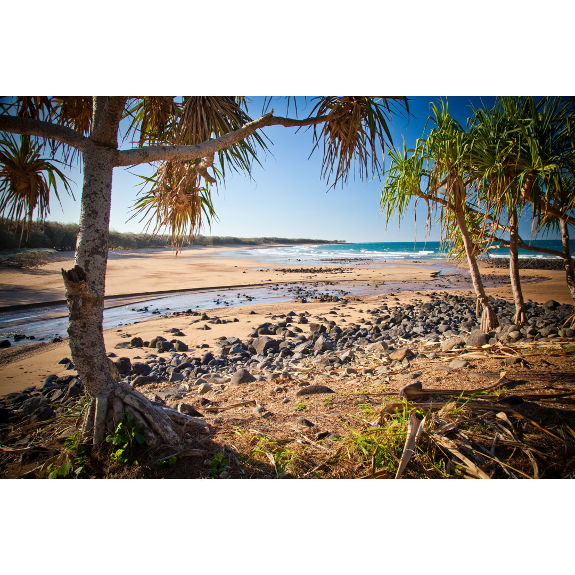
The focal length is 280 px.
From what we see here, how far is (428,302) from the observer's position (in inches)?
333

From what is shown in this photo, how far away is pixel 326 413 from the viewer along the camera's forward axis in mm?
2312

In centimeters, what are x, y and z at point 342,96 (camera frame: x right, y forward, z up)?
(47, 235, 162)

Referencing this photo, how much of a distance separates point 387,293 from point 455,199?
6966 mm

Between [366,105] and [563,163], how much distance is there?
7.60 feet

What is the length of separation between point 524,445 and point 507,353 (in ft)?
6.34

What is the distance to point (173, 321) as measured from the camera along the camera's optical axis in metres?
6.49

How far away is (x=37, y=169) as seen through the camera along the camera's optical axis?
7.06 feet

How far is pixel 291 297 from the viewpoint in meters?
9.83

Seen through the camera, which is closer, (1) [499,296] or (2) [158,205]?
(2) [158,205]

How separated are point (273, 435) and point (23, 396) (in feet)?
9.58

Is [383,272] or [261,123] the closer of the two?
[261,123]

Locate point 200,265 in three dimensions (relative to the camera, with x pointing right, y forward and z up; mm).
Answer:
(-5276, 16906, 1315)

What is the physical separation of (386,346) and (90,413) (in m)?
4.08

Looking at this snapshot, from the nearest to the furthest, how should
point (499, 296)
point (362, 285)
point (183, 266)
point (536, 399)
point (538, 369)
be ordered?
point (536, 399), point (538, 369), point (499, 296), point (362, 285), point (183, 266)

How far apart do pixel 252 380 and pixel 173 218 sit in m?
2.14

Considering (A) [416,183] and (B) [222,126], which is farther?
(A) [416,183]

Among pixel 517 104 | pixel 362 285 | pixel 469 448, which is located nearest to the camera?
pixel 469 448

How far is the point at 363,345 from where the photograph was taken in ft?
15.9

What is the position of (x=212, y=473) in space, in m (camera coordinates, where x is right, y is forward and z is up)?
(-0.44, 1.62, -1.09)

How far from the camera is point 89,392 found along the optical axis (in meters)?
1.69

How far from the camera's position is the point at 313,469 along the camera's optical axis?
1631 mm

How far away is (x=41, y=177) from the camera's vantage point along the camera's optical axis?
2.23 m
